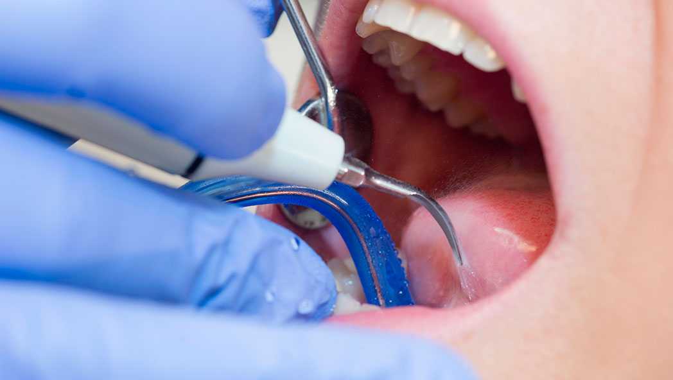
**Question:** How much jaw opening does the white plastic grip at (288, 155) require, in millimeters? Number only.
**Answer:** 12

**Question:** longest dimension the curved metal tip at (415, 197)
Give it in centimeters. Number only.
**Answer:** 3.1

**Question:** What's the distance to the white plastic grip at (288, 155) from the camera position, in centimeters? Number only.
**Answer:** 16.2

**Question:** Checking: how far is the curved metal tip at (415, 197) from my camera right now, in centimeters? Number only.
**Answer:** 19.6

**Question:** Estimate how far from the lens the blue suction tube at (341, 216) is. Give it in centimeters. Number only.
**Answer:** 20.8

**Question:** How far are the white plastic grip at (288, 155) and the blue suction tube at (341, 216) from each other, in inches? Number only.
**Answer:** 1.9

